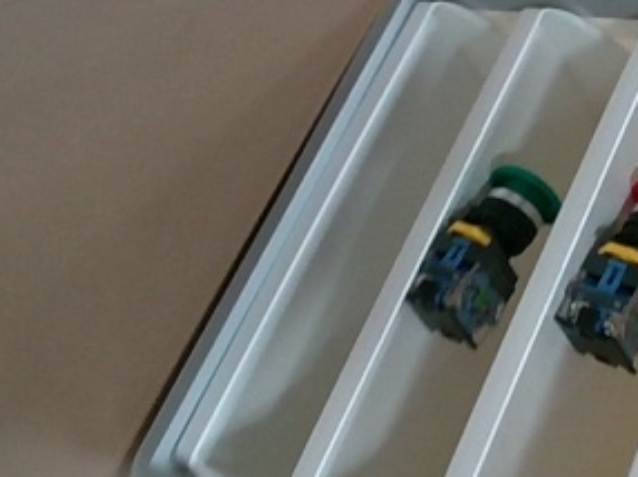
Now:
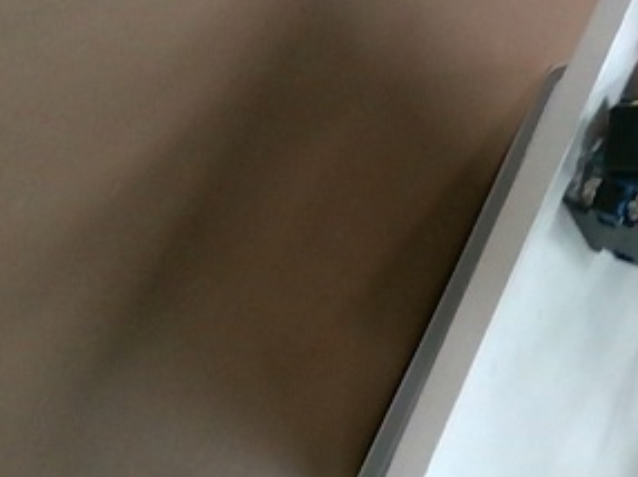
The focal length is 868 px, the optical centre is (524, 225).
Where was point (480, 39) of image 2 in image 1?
out of view
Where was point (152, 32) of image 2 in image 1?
out of view
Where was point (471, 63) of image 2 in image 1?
out of view
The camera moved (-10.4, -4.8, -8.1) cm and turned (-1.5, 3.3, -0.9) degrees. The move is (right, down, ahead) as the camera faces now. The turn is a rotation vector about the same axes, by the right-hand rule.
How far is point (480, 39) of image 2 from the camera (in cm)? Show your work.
Match in image 1: out of view, so can't triangulate
Estimated depth ≈ 45.6 cm
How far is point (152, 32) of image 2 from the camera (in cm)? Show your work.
Match in image 1: out of view, so can't triangulate
Estimated depth ≈ 29.0 cm
